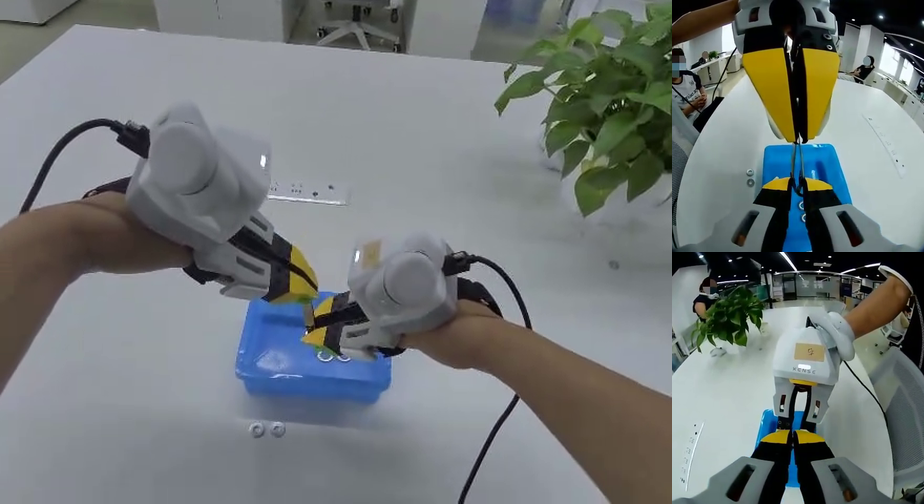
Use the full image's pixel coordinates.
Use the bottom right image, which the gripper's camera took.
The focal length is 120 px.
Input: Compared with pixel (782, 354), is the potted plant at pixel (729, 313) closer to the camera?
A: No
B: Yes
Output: A: No
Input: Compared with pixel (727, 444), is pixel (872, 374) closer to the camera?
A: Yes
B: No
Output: B: No
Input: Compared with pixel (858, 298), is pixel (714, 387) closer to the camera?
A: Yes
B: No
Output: A: Yes
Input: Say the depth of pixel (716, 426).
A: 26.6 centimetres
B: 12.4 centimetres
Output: A: 26.6 centimetres
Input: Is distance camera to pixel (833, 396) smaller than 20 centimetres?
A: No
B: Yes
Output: A: No
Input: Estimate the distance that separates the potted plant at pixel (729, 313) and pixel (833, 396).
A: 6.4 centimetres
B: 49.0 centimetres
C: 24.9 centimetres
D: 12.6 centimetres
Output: B: 49.0 centimetres
